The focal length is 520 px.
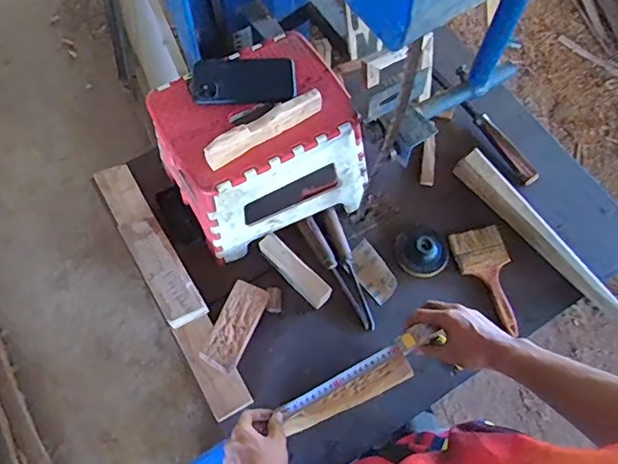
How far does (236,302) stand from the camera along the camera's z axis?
0.807 meters

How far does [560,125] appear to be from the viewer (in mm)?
1863

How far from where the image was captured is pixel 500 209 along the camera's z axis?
89.0cm

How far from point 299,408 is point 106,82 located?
1.638m

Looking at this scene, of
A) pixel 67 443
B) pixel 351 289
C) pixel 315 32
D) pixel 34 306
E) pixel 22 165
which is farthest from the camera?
pixel 22 165

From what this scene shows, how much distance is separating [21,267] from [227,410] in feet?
3.811

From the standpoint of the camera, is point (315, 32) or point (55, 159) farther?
point (55, 159)

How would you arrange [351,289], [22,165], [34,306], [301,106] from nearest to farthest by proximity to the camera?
[301,106]
[351,289]
[34,306]
[22,165]

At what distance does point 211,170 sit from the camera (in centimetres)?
70.8

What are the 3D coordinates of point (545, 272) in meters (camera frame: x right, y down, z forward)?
(0.400, 0.069, 0.869)

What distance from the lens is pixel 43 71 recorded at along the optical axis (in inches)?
81.38

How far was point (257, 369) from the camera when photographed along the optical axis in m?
0.791

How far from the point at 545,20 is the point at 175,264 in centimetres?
190.4

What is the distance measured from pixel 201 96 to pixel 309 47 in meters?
0.184

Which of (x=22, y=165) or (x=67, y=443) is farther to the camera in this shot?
(x=22, y=165)

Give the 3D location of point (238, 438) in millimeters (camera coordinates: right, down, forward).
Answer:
(-89, 260, 647)

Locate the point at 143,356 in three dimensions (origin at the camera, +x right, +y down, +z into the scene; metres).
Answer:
(-0.482, 0.364, 1.506)

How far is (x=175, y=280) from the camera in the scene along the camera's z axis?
795mm

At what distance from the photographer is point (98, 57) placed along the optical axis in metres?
2.012

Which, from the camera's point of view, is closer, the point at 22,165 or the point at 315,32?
the point at 315,32

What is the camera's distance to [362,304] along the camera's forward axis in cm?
83.9

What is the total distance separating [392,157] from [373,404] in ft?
1.220

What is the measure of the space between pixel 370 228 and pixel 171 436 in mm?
942
